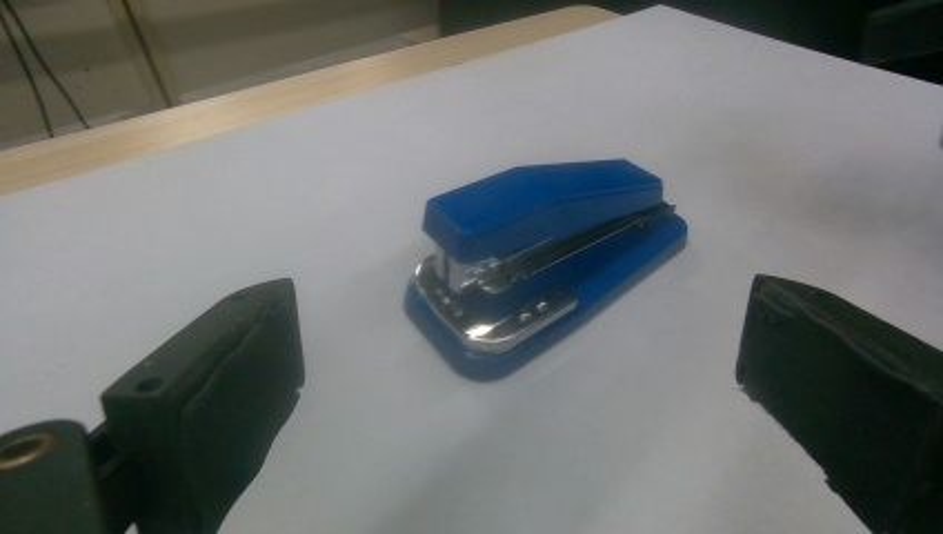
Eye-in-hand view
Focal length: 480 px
what depth is the blue stapler at 552,234 at Answer: 17.6 centimetres
Can u tell how long the blue stapler at 552,234 is Answer: 11.5 centimetres
